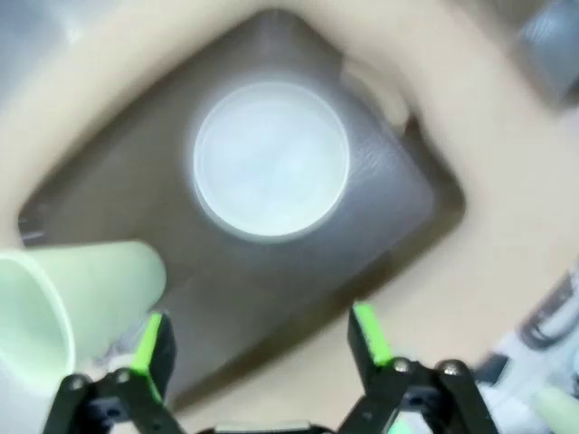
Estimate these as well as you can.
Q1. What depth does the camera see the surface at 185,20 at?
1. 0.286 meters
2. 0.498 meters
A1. 1. 0.286 meters

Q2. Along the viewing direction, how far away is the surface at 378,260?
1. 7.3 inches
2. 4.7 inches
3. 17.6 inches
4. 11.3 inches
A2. 4. 11.3 inches

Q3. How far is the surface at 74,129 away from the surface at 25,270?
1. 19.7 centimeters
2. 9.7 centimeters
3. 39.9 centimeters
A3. 1. 19.7 centimeters

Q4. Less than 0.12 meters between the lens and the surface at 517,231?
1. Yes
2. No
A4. 2. No

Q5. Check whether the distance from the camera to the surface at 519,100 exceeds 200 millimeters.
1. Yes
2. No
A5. 1. Yes

